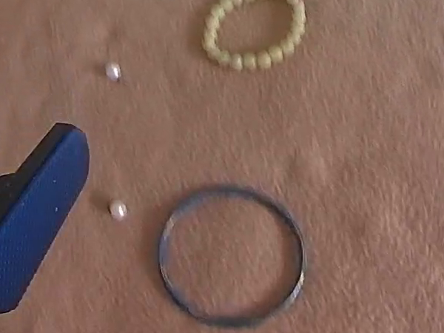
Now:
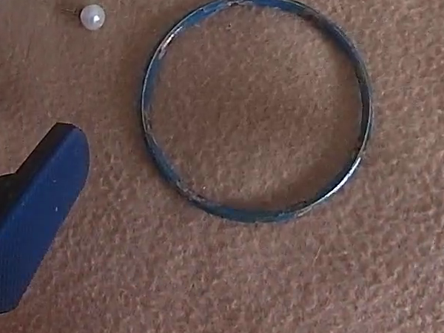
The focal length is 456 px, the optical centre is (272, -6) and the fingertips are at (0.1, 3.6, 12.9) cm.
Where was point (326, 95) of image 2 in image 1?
[275, 248]
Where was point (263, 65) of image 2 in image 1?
[234, 234]
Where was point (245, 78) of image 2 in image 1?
[223, 243]
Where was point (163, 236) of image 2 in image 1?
out of view
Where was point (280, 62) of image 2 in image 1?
[244, 231]
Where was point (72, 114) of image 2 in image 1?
[114, 270]
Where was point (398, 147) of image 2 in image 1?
[325, 275]
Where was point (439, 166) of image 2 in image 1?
[354, 284]
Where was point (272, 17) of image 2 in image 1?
[236, 202]
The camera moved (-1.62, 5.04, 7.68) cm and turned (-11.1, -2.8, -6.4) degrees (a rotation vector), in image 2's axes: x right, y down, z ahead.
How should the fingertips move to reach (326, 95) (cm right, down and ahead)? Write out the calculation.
Match in image 1: (275, 248)
Lens distortion: too large to triangulate
Depth by eye ≈ 13.3 cm
Right of the camera = (x - centre x) × depth / focal length = (326 - 272) × 13.3 / 456 = 1.6 cm
Down from the camera = (y - centre y) × depth / focal length = (95 - (-6)) × 13.3 / 456 = 2.9 cm
Offset = (right, down, depth) - fingertips = (1.6, 2.9, 13.3) - (0.1, 3.6, 12.9) = (1.5, -0.7, 0.4) cm
Between the fingers? maybe
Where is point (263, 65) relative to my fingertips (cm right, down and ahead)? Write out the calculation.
Match in image 1: (234, 234)
Lens distortion: too large to triangulate
Depth by eye ≈ 13.8 cm
Right of the camera = (x - centre x) × depth / focal length = (263 - 272) × 13.8 / 456 = -0.3 cm
Down from the camera = (y - centre y) × depth / focal length = (65 - (-6)) × 13.8 / 456 = 2.1 cm
Offset = (right, down, depth) - fingertips = (-0.3, 2.1, 13.8) - (0.1, 3.6, 12.9) = (-0.4, -1.5, 0.9) cm
Between the fingers? maybe
